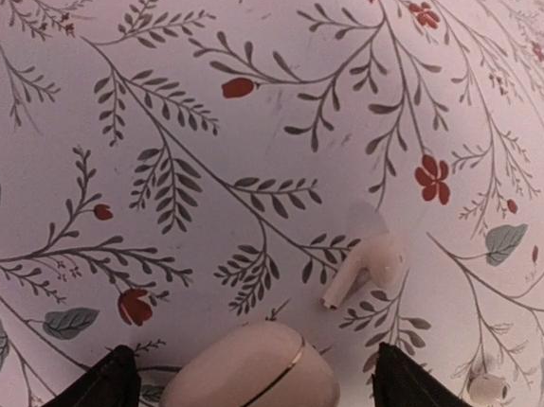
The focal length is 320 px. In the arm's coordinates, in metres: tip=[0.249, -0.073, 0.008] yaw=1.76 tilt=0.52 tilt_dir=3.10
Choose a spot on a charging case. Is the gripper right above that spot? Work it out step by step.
Charging case: at (261, 380)
Spot straight below the gripper: (256, 365)
Offset right in the image ~ 0.000 m
Offset up in the image ~ 0.003 m
Image right, in the arm's axes = (cos(yaw), sin(yaw)) = (cos(1.76), sin(1.76)) = (-0.188, 0.982)
Image up, in the arm's axes = (-sin(yaw), cos(yaw)) = (-0.982, -0.188)
Move = offset right * image right + offset up * image up = 0.000 * (-0.188, 0.982) + 0.003 * (-0.982, -0.188) = (-0.003, -0.001) m
Goal = tip + move = (0.249, -0.073) + (-0.003, -0.001) = (0.246, -0.074) m
Length of the move = sqrt((-0.003)**2 + (-0.001)**2) = 0.003 m
Lined up (within 0.02 m)? 0.003 < 0.02, so yes
